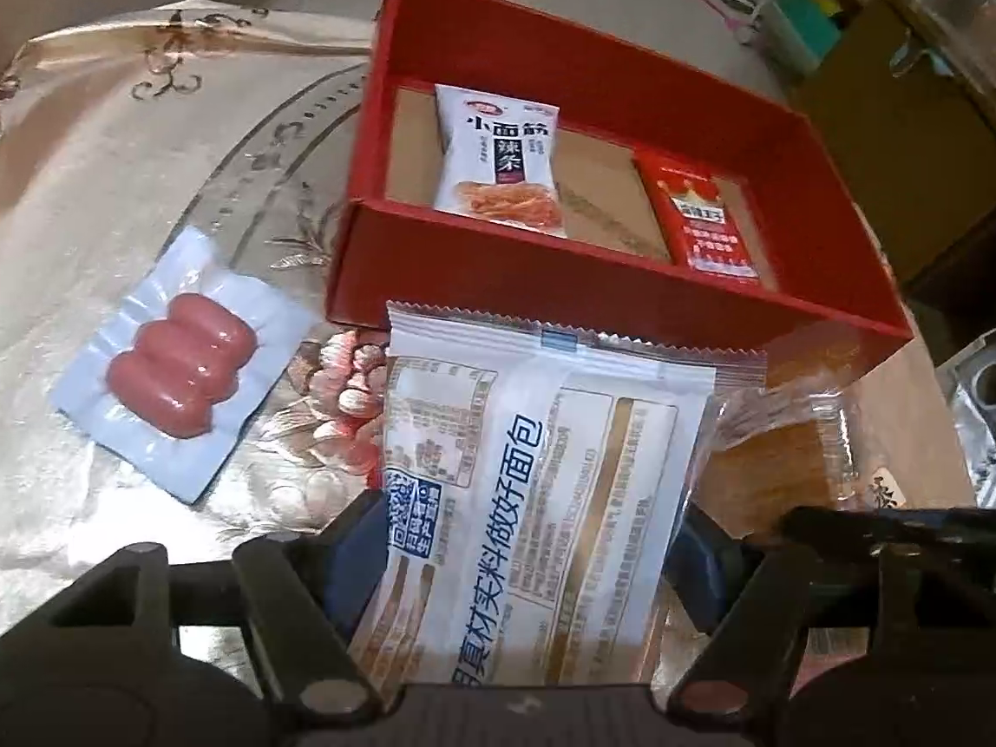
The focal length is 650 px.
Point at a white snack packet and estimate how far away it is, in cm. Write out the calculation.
Position in the image: (501, 141)
Edges: (444, 159), (550, 161)
Size in pixels = sqrt((550 - 444)^2 + (161 - 159)^2) = 106 px
Real size: about 5.2 cm
Depth = focal length * real size / size in pixels = 650 * 5.2 / 106 = 31.9 cm
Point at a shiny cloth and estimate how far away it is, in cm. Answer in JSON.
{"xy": [29, 219], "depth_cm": 21.5}
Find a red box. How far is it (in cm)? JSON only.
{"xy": [626, 94], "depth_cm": 37.0}
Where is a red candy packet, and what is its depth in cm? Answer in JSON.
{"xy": [698, 227], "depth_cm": 36.2}
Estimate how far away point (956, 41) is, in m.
0.593
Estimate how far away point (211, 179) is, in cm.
26.6
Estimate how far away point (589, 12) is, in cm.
110.8
